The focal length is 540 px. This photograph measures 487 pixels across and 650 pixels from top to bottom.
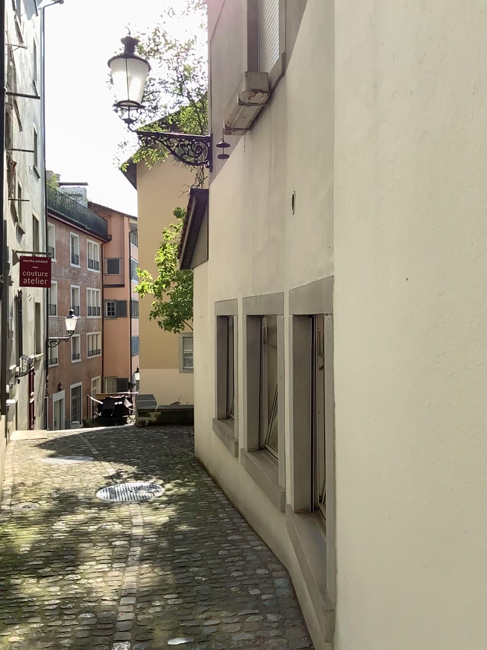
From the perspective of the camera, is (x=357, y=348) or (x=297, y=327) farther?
(x=297, y=327)

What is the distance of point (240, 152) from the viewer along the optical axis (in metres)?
4.76

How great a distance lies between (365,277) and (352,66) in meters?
0.72

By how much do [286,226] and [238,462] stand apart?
238 cm

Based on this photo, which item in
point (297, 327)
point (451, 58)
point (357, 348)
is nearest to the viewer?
point (451, 58)

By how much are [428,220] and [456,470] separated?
1.70 ft

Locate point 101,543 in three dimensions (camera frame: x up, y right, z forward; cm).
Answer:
(-165, -107, 405)

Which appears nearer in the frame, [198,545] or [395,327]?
[395,327]

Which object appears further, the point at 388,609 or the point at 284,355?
the point at 284,355

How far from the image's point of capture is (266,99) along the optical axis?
3.80 metres

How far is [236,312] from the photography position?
16.1 ft

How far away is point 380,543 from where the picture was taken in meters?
1.52

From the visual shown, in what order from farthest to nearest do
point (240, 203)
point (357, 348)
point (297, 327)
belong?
point (240, 203) > point (297, 327) > point (357, 348)

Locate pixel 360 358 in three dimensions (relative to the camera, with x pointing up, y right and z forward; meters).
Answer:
(-0.11, 0.37, 1.74)

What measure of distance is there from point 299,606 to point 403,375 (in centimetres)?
214

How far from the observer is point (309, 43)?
104 inches

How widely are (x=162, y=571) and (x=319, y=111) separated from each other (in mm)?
2908

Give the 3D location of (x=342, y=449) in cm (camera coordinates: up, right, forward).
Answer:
(-46, 36, 199)

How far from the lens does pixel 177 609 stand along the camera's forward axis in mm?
2977

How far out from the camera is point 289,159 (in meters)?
3.24

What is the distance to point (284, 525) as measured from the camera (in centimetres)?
325

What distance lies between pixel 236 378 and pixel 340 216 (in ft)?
10.2

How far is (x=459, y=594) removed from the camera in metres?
1.01
